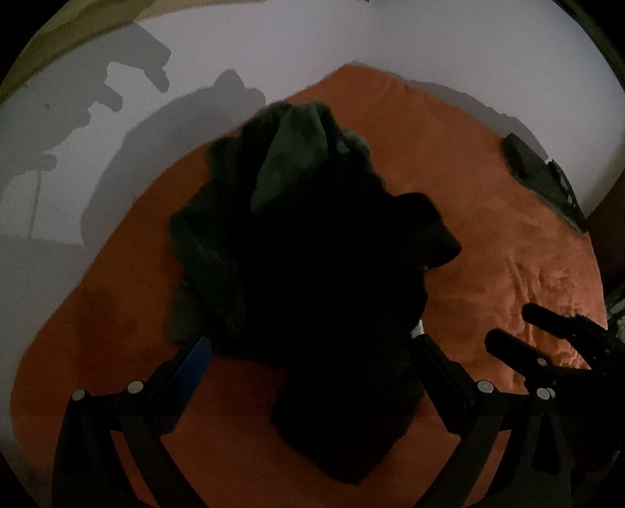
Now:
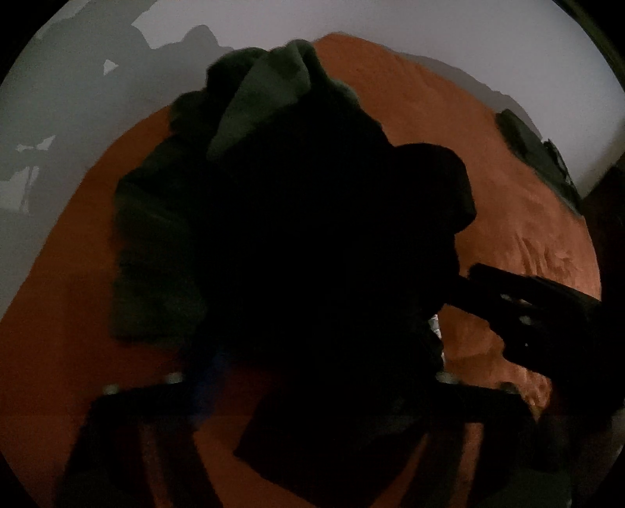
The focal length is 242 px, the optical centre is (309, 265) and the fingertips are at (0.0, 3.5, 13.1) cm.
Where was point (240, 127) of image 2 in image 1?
[273, 184]
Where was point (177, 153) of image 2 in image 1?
[219, 197]
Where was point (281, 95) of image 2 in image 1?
[304, 156]
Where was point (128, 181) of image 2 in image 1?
[179, 218]
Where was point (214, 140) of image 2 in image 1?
[254, 194]
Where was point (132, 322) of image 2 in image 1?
[186, 330]
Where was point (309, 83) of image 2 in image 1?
[326, 143]
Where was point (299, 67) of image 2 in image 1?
[317, 128]
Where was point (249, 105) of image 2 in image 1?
[279, 164]
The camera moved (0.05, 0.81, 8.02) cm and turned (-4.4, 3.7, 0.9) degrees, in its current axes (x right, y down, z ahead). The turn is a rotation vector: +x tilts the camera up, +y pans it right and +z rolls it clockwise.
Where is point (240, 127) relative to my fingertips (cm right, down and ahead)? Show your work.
Match in image 1: (273, 184)
Lens distortion: too large to triangulate
Depth ~ 18.6 cm
Right of the camera ~ -6.3 cm
Down from the camera ~ -12.5 cm
From the fingertips = (right, down, depth) - fingertips = (-6.3, -12.5, 18.6) - (0.0, 3.5, 13.1) = (-6.3, -16.0, 5.5) cm
Would the fingertips close on that exact spot? no
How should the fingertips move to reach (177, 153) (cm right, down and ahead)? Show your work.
Match in image 1: (219, 197)
Lens distortion: too large to triangulate
Depth ~ 23.1 cm
Right of the camera ~ -15.6 cm
Down from the camera ~ -13.2 cm
From the fingertips = (right, down, depth) - fingertips = (-15.6, -13.2, 23.1) - (0.0, 3.5, 13.1) = (-15.6, -16.7, 10.0) cm
Would the fingertips close on that exact spot? no
